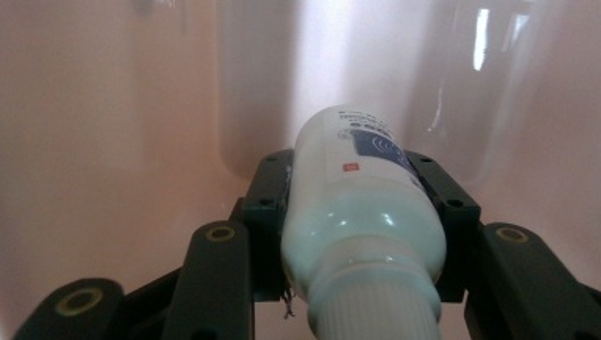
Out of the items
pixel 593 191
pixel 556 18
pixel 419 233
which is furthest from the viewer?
pixel 593 191

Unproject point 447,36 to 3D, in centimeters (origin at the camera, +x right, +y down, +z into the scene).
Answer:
(6.6, -6.0, 15.0)

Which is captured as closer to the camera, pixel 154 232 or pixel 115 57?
pixel 115 57

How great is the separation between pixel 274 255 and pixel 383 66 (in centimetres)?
11.3

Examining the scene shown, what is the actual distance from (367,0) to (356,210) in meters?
0.115

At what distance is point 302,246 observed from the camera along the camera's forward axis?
68 mm

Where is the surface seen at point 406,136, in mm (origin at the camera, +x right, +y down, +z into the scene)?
(54, -17, 172)

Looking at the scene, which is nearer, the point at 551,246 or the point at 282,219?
the point at 282,219

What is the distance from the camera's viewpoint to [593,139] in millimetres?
168

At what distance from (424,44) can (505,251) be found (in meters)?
0.115

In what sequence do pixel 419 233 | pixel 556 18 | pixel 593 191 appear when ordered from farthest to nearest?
1. pixel 593 191
2. pixel 556 18
3. pixel 419 233

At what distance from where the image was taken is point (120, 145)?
183mm

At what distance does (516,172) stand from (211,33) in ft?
0.558

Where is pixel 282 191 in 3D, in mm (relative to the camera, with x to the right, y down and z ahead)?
(-4, 5, 84)

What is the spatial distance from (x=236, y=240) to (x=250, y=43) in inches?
4.44

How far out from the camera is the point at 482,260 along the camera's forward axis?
6.9cm

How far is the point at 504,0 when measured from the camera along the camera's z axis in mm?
142

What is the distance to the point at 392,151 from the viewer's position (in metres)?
0.083

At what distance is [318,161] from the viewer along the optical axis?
0.267 feet

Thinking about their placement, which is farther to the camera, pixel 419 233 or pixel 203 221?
pixel 203 221

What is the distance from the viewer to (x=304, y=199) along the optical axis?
73 millimetres

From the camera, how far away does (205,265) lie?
64 mm
